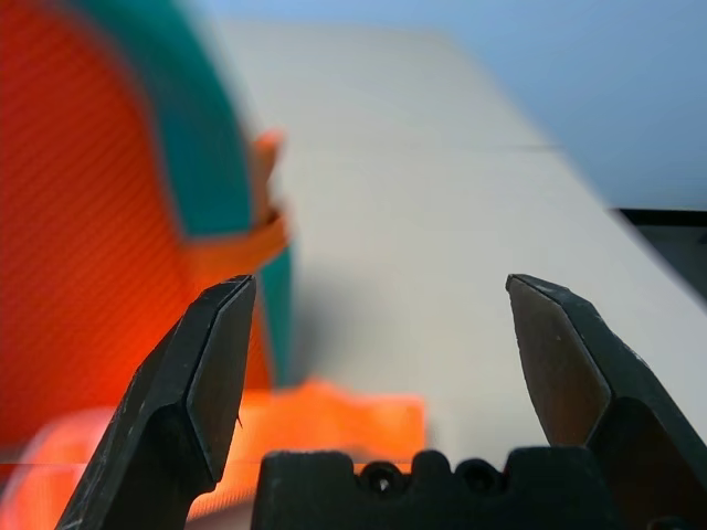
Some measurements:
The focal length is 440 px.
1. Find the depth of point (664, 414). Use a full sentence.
The depth of point (664, 414) is 7.0 centimetres.
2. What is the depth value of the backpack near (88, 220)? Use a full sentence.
The backpack near (88, 220) appears at a camera distance of 16.2 centimetres.
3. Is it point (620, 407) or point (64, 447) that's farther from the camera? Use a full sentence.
Of point (620, 407) and point (64, 447), the more remote from the camera is point (64, 447).
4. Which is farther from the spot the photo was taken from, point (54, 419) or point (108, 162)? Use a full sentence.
Comparing point (54, 419) with point (108, 162), the object at greater depth is point (54, 419).
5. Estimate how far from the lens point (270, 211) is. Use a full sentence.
From where the picture was taken, point (270, 211) is about 18.2 centimetres away.
